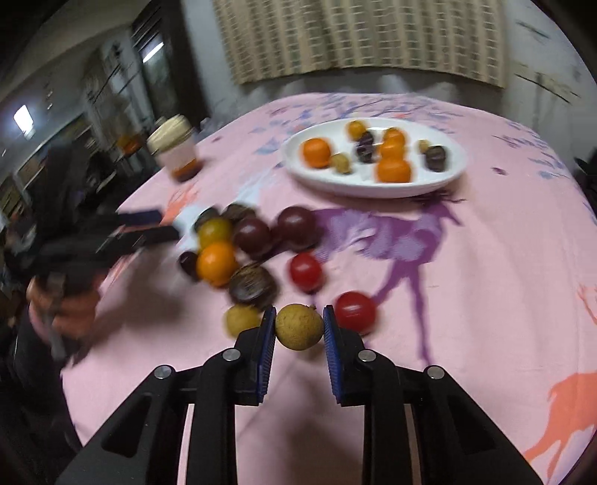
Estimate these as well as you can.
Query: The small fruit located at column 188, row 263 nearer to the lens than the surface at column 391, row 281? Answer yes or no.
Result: no
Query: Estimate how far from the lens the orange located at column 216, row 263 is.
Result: 18.5 cm
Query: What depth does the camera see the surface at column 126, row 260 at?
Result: 26.9 cm
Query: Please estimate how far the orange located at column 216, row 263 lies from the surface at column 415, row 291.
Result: 16.2 cm
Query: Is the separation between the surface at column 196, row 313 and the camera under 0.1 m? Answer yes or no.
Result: no
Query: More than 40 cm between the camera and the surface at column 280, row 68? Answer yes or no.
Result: yes
